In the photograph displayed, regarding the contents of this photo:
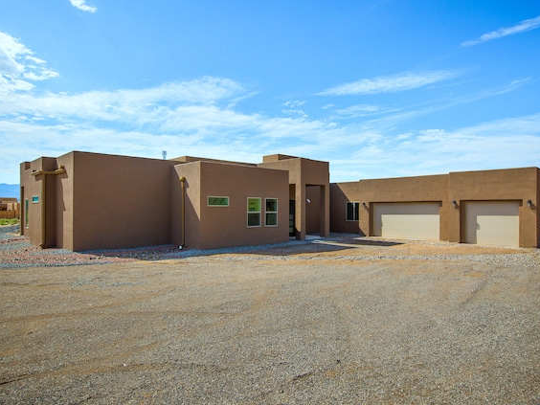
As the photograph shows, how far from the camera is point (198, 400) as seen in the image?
337 centimetres

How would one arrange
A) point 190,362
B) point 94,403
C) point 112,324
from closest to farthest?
point 94,403
point 190,362
point 112,324

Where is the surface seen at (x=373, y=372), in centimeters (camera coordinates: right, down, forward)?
(101, 166, 392)

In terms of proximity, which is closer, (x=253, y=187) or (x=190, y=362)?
(x=190, y=362)

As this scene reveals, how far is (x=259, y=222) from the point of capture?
16.6 metres

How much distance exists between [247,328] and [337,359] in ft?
4.76

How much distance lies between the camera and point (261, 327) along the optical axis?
536 centimetres

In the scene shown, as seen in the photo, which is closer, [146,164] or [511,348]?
[511,348]

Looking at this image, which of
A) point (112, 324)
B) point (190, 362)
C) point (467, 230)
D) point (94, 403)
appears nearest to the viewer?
point (94, 403)

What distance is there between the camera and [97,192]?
577 inches

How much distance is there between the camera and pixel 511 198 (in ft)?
55.3

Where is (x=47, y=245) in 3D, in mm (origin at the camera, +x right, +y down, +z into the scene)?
(-8420, 1635, 15610)

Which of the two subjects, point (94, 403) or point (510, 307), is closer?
point (94, 403)

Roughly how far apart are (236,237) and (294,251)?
7.85 feet

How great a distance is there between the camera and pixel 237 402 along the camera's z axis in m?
3.35

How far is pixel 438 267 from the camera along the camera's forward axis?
10.9m

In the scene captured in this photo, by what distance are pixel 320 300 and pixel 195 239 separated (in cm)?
862

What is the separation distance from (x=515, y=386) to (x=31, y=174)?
1801 cm

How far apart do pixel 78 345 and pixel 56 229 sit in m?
12.7

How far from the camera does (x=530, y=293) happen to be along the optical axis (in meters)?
7.58

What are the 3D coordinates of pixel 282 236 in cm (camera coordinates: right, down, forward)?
(56, 148, 1741)

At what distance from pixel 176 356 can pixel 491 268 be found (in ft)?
30.8

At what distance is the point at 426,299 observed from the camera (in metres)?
7.12
